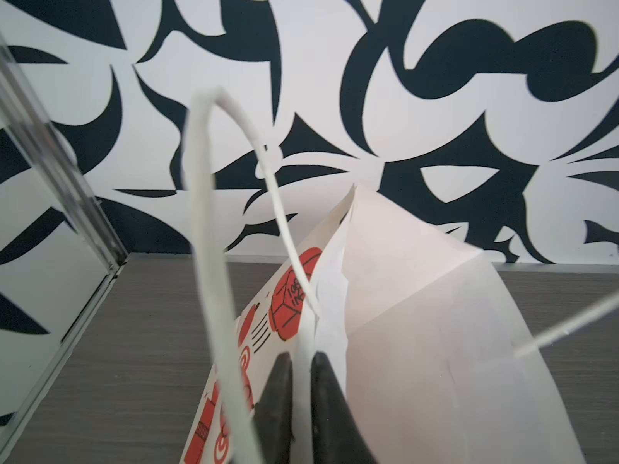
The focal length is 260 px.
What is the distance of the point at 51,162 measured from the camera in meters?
0.347

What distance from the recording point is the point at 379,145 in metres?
0.376

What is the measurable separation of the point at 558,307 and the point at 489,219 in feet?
0.532

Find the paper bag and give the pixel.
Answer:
(421, 321)

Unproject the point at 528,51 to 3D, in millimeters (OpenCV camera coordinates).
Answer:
(255, -197, 305)

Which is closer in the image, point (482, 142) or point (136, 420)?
point (136, 420)

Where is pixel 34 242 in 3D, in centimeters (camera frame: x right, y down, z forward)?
(-39.5, 1.4, 35.6)

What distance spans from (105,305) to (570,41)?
700mm

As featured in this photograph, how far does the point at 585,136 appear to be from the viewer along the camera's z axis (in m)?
0.374

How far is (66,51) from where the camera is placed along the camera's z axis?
0.287 meters

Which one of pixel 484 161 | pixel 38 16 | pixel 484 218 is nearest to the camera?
pixel 38 16

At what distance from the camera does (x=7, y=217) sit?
0.321m

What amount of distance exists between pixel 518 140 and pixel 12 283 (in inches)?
28.26

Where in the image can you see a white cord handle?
(200, 201)

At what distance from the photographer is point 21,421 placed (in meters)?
0.337

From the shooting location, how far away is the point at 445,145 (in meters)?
0.379

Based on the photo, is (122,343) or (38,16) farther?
(122,343)

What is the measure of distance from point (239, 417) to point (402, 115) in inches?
14.54

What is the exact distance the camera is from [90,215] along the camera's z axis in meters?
0.420
